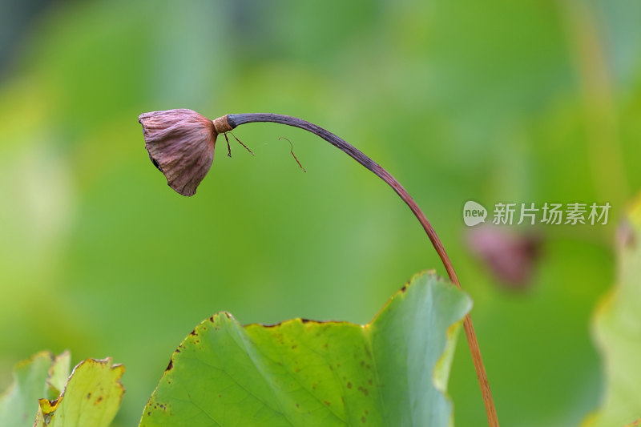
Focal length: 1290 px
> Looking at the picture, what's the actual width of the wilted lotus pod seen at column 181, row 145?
7.5 cm
